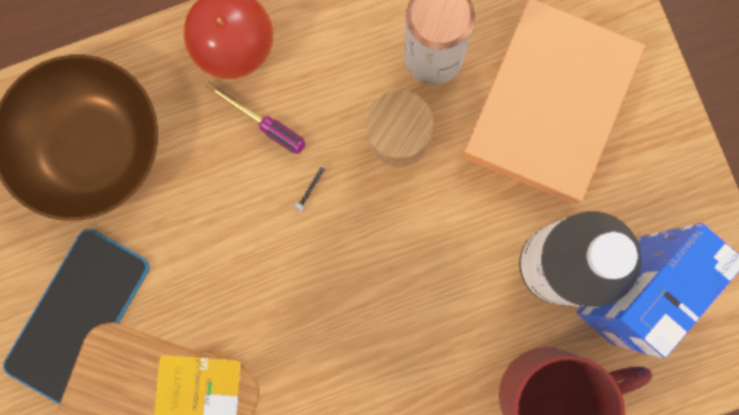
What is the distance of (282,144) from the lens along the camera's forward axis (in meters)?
0.84

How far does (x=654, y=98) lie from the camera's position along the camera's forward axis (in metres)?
0.84

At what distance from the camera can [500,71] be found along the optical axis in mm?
817

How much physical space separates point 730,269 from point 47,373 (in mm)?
567

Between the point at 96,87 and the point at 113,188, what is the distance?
3.63 inches

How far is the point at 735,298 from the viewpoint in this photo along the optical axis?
826 millimetres

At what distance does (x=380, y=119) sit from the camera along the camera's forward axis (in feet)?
2.59

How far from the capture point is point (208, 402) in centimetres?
63.4

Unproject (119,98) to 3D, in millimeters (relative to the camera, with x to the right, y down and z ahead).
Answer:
(-222, -96, 846)

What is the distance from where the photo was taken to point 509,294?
32.77 inches

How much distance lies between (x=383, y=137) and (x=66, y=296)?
311mm

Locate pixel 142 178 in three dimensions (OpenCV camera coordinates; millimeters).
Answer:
(-192, -25, 811)

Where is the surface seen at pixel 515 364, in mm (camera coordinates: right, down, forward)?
(123, 132, 802)

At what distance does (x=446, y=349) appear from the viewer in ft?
2.72

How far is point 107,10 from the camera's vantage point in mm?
1594
